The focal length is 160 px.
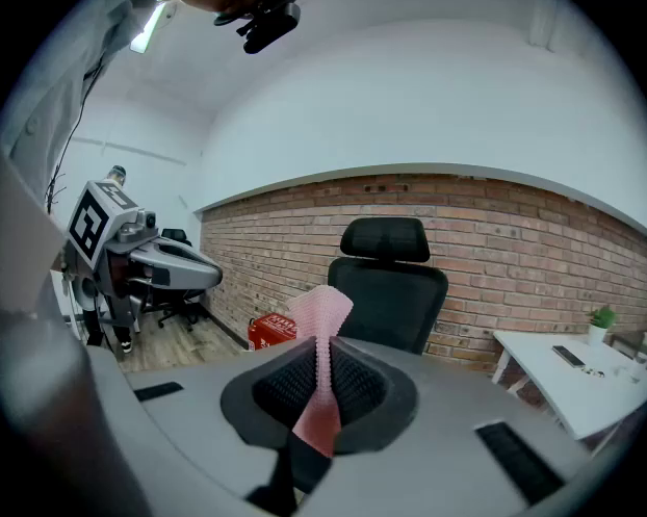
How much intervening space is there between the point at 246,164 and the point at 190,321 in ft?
6.952

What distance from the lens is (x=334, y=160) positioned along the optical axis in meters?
0.788

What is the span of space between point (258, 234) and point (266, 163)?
23.76 inches

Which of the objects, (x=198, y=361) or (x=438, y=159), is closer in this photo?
(x=438, y=159)

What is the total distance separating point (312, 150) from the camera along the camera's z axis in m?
0.858

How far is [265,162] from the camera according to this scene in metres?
1.071

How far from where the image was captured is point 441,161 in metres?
0.534

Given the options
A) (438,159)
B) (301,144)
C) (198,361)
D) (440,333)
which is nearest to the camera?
(438,159)

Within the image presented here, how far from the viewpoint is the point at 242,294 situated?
4.782 ft

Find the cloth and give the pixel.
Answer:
(326, 302)

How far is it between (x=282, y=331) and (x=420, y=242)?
0.918m

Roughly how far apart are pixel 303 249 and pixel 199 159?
2698mm

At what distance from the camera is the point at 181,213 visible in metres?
1.927

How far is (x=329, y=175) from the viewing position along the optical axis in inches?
33.76

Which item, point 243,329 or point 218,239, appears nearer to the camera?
point 243,329

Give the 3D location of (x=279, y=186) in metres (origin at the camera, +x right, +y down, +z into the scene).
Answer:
(-0.331, -0.539, 1.089)

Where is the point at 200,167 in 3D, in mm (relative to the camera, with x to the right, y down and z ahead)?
(-2012, -1479, 1946)

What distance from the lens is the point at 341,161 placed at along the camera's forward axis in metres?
0.768
